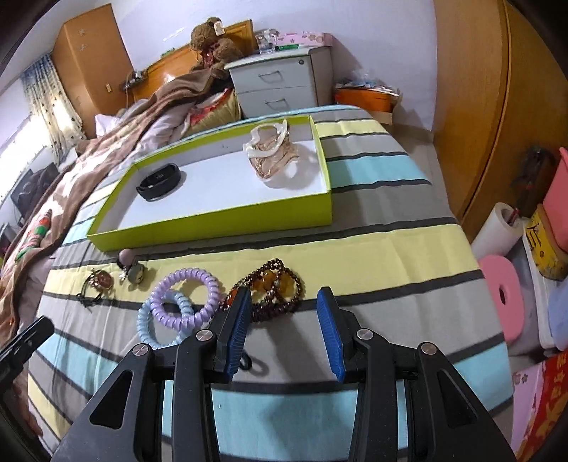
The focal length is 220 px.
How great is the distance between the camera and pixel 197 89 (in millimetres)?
851

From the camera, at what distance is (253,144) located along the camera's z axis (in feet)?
0.634

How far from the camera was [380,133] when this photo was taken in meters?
0.240

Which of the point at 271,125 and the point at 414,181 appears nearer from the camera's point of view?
the point at 414,181

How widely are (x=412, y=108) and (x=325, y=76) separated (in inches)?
22.77

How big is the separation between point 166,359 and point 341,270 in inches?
4.52

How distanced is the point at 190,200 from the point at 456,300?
0.256 m

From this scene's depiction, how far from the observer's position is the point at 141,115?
0.842m

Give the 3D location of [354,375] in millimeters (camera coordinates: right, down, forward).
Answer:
(25, 47, 61)

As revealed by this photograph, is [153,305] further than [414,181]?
No

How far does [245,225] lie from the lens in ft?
0.541

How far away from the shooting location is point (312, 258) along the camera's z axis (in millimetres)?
151

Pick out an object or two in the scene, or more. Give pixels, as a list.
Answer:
- amber bead bracelet (272, 288)

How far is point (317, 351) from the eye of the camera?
0.369 feet

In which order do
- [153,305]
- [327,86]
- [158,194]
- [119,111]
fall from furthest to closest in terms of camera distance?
[119,111] → [327,86] → [158,194] → [153,305]

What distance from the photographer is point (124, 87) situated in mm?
1290

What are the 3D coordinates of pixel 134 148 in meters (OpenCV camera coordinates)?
(-0.541, -0.332, 0.613)

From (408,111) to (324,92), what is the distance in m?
0.575
